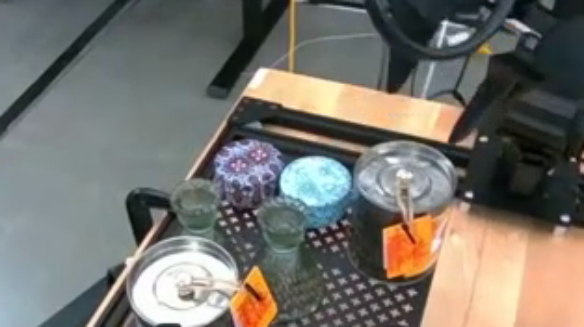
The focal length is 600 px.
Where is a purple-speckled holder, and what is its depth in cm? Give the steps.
Pixel: (248, 162)
Endpoints: (214, 173), (279, 173)
Apparent span = 279 - 214 = 65 px
Physical span: about 5.8 cm
Distance from the camera = focal length * physical span / apparent span = 600 * 5.8 / 65 = 53.5 cm
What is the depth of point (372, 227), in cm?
46.4
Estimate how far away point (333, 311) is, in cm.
48.8
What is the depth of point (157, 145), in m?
2.120
